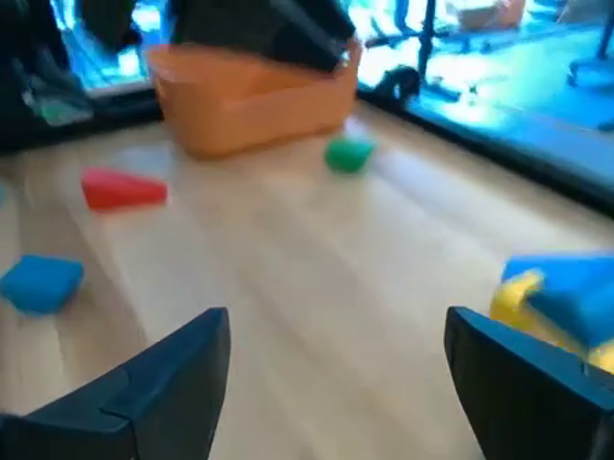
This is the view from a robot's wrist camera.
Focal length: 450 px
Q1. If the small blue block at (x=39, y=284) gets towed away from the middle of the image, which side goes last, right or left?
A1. right

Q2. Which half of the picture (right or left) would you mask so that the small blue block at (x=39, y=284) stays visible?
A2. right

